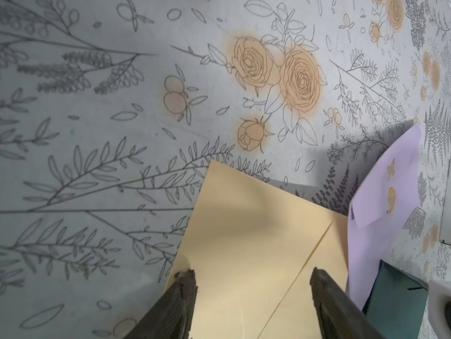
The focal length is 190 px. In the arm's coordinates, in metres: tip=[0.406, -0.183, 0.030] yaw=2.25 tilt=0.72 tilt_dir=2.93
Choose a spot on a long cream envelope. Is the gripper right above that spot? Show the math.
Long cream envelope: at (259, 237)
Going straight down, the gripper lands at: (233, 263)
Error right in the image: about 0.017 m
Error up in the image: about 0.010 m
Image right, in the arm's axes = (cos(yaw), sin(yaw)) = (cos(2.25), sin(2.25)) = (-0.628, 0.778)
Image up, in the arm's axes = (-sin(yaw), cos(yaw)) = (-0.778, -0.628)
Move = error right * image right + error up * image up = 0.017 * (-0.628, 0.778) + 0.010 * (-0.778, -0.628) = (-0.018, 0.007) m
Target = tip + move = (0.406, -0.183) + (-0.018, 0.007) = (0.388, -0.176) m
Length of the move = sqrt((-0.018)^2 + 0.007^2) = 0.019 m
Lined up (within 0.02 m)? 0.019 < 0.02, so yes
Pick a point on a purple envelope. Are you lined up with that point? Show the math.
Purple envelope: at (385, 200)
Going straight down, the gripper lands at: (233, 263)
Error right in the image: about 0.170 m
Error up in the image: about 0.017 m
Image right, in the arm's axes = (cos(yaw), sin(yaw)) = (cos(2.25), sin(2.25)) = (-0.628, 0.778)
Image up, in the arm's axes = (-sin(yaw), cos(yaw)) = (-0.778, -0.628)
Move = error right * image right + error up * image up = 0.170 * (-0.628, 0.778) + 0.017 * (-0.778, -0.628) = (-0.120, 0.122) m
Target = tip + move = (0.406, -0.183) + (-0.120, 0.122) = (0.286, -0.061) m
Length of the move = sqrt((-0.120)^2 + 0.122^2) = 0.171 m
Lined up (within 0.02 m)? 0.171 >= 0.02, so no
